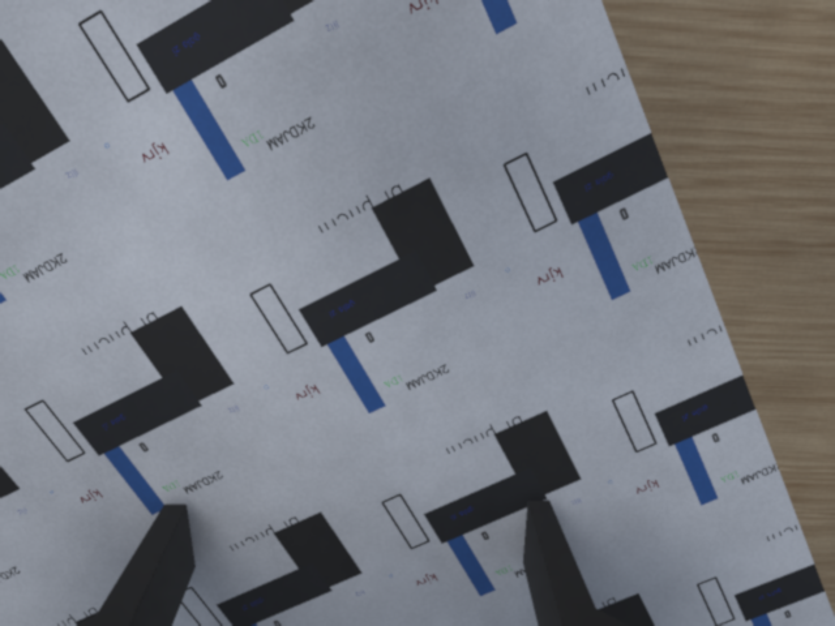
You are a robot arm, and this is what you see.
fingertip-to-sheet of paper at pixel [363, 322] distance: 2.1 inches
